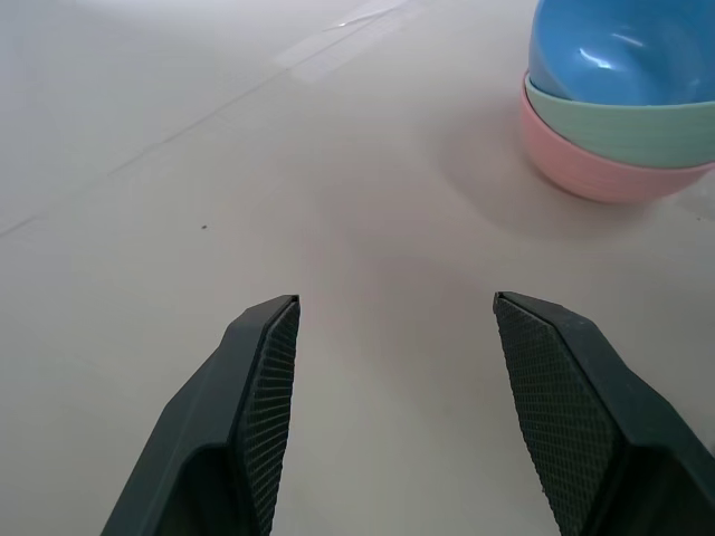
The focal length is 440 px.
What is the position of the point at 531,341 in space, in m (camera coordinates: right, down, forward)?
(0.033, 0.013, 0.083)

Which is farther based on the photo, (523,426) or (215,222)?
(215,222)

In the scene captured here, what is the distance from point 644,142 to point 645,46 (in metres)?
0.120

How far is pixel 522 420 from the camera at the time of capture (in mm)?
87

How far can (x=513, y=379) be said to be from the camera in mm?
93

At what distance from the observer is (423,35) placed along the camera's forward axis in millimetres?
414

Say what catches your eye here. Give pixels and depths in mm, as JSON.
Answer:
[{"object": "green bowl", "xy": [625, 122], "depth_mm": 215}, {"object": "pink bowl", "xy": [598, 172], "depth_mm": 245}]

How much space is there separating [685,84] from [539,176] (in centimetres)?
10.2

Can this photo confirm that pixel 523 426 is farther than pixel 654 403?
Yes

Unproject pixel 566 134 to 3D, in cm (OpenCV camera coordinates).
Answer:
(11.6, -7.6, 24.3)

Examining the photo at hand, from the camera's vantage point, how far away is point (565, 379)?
6.9cm

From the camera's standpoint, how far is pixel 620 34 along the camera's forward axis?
28.9 centimetres

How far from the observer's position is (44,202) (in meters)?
0.307

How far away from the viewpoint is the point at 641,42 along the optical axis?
0.288 metres

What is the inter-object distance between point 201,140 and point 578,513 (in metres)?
0.343

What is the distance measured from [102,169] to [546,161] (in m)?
0.312

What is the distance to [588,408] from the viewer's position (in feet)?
0.205
